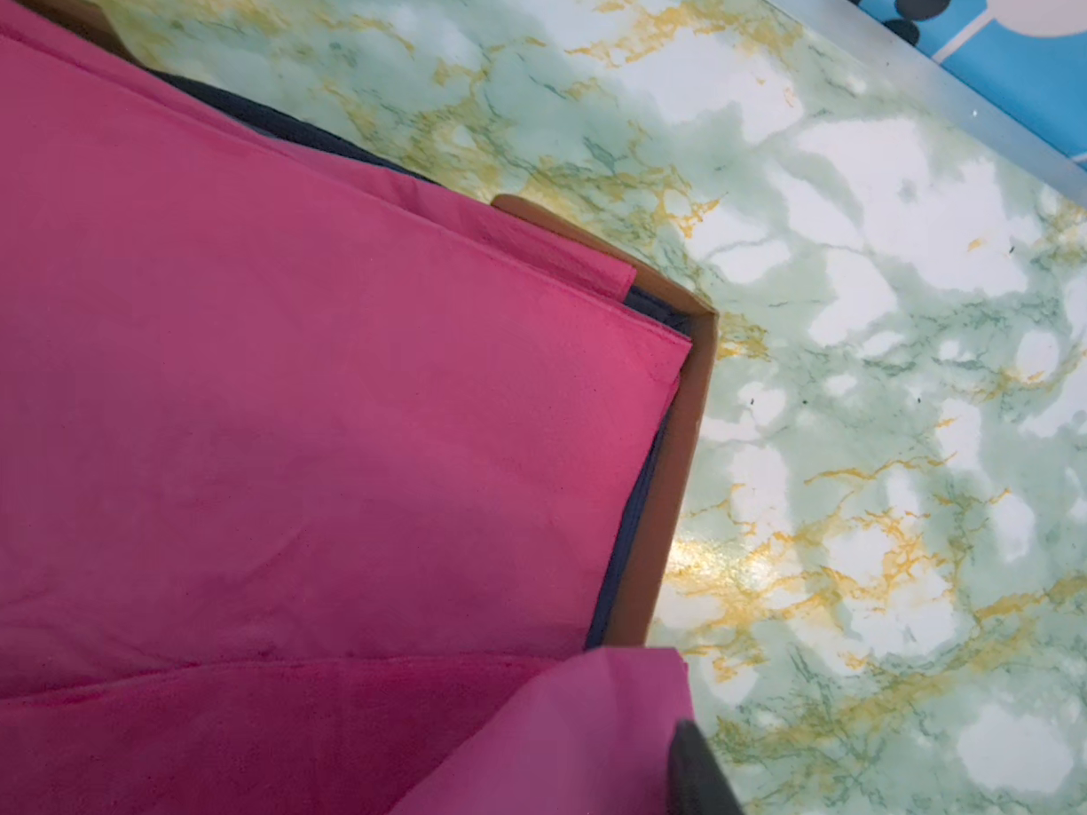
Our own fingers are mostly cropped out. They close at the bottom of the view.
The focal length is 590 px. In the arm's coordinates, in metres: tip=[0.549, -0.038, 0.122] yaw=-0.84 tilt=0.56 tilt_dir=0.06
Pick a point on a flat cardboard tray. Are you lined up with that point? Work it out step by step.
Flat cardboard tray: at (674, 487)
Spot straight below the gripper: (498, 613)
Error right in the picture ~ 0.044 m
Error up in the picture ~ 0.029 m
Picture right, in the arm's axes = (cos(yaw), sin(yaw)) = (cos(-0.84), sin(-0.84)) = (0.667, -0.745)
Picture up, in the arm's axes = (-sin(yaw), cos(yaw)) = (0.745, 0.667)
Move = error right * picture right + error up * picture up = 0.044 * (0.667, -0.745) + 0.029 * (0.745, 0.667) = (0.051, -0.013) m
Goal = tip + move = (0.549, -0.038) + (0.051, -0.013) = (0.600, -0.051) m
Length of the move = sqrt(0.051**2 + (-0.013)**2) = 0.053 m
Lined up (within 0.02 m)? 0.053 >= 0.02, so no
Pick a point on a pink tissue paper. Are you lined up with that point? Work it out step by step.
Pink tissue paper: at (122, 423)
Spot straight below the gripper: (498, 613)
Error right in the picture ~ -0.079 m
Error up in the picture ~ 0.048 m
Picture right, in the arm's axes = (cos(yaw), sin(yaw)) = (cos(-0.84), sin(-0.84)) = (0.667, -0.745)
Picture up, in the arm's axes = (-sin(yaw), cos(yaw)) = (0.745, 0.667)
Move = error right * picture right + error up * picture up = -0.079 * (0.667, -0.745) + 0.048 * (0.745, 0.667) = (-0.017, 0.091) m
Goal = tip + move = (0.549, -0.038) + (-0.017, 0.091) = (0.532, 0.053) m
Length of the move = sqrt((-0.017)**2 + 0.091**2) = 0.093 m
Lined up (within 0.02 m)? 0.093 >= 0.02, so no
